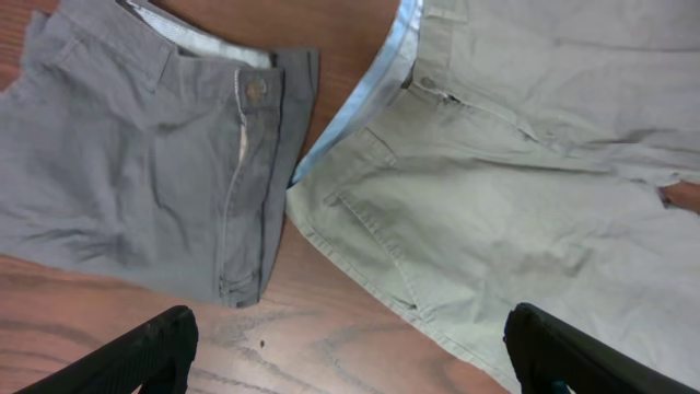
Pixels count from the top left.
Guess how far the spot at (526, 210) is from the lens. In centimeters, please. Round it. 39 cm, roughly.
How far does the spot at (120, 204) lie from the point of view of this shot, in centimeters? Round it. I'd say 32 cm.
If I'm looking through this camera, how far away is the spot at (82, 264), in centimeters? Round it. That's 30 cm.
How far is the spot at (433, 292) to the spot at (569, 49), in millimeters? They're about 333 mm apart.
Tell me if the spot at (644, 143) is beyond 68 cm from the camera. Nope
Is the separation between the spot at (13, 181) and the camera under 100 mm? Nope
